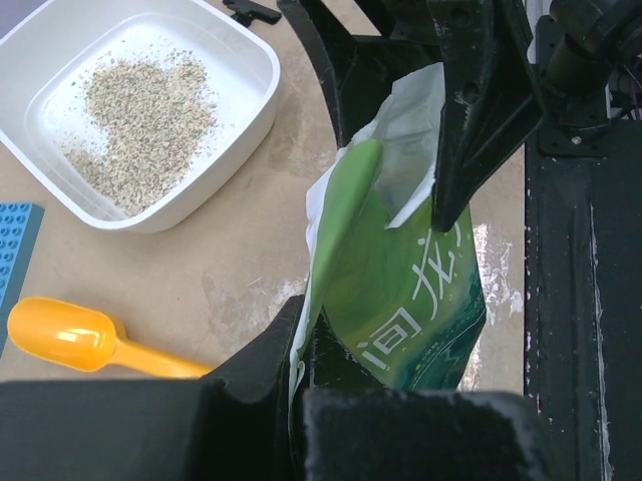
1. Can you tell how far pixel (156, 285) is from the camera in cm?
43.8 centimeters
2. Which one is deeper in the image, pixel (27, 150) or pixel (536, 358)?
pixel (27, 150)
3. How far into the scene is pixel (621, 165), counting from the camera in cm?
41.0 centimeters
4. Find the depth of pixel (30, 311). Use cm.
38.2 centimeters
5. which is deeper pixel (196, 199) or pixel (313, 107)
pixel (313, 107)
